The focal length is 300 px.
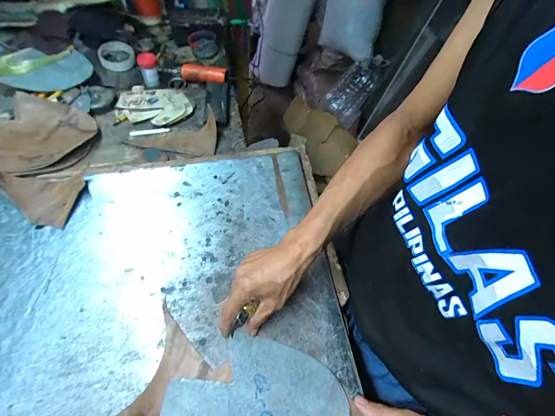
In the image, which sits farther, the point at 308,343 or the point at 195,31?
the point at 195,31

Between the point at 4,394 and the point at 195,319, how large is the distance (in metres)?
0.229

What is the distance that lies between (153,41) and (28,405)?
86.8 cm

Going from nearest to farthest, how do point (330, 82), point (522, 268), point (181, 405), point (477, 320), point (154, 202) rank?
point (522, 268), point (477, 320), point (181, 405), point (154, 202), point (330, 82)

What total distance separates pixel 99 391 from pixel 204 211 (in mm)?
279

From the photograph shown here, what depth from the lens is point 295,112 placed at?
175.8 cm

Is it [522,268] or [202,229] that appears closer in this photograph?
[522,268]

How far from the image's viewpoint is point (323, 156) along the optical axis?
5.446ft

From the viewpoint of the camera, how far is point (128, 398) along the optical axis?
0.366m

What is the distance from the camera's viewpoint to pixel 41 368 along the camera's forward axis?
376 mm

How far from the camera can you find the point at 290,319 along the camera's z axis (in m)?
0.430

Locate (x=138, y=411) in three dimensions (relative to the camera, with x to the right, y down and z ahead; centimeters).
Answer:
(-16.1, 23.6, 34.7)

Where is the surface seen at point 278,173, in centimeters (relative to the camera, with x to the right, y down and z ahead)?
(0.2, -6.5, 56.3)

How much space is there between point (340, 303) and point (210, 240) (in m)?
0.227

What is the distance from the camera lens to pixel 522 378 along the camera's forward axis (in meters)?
0.234

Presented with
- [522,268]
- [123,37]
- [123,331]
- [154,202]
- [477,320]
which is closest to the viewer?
[522,268]

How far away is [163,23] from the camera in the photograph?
0.927 meters

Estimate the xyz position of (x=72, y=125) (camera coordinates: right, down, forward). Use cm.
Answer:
(-41.7, -16.8, 61.1)

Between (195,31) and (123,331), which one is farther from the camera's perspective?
(195,31)

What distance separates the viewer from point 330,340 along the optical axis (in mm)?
417

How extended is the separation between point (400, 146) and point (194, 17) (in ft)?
2.489

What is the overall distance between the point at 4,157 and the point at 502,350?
30.50 inches

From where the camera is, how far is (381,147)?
15.38 inches
